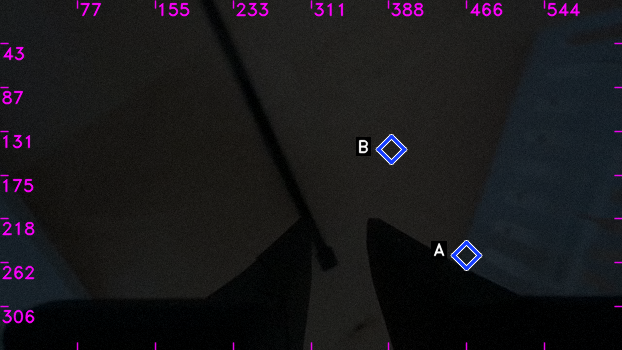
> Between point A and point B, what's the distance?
0.073 m
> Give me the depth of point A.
0.161 m
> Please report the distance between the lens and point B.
0.136 m
